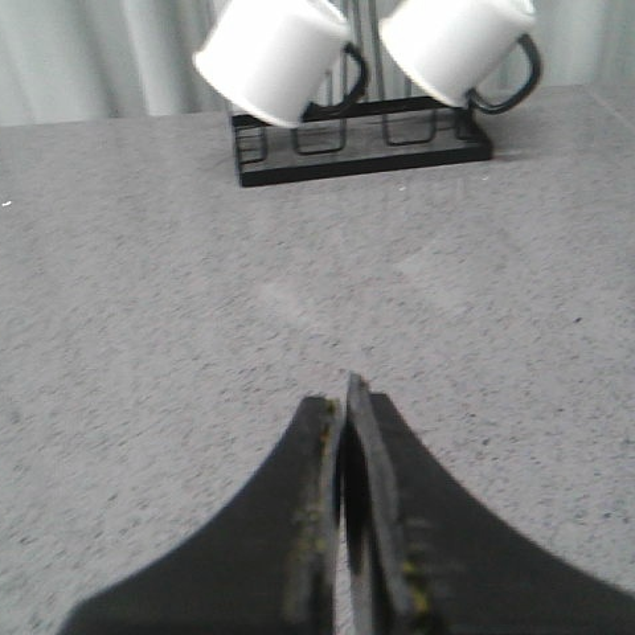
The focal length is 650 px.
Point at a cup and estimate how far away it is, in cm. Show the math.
Pixel: (267, 53)
Edge pixels: (193, 64), (365, 64)
Size in pixels = 365 - 193 = 172 px
True size ~ 13.0 cm
Distance = focal length * true size / size in pixels = 650 * 13.0 / 172 = 49.1 cm
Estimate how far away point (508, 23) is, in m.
0.470
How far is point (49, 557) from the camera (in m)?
0.284
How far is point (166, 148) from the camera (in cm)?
61.4
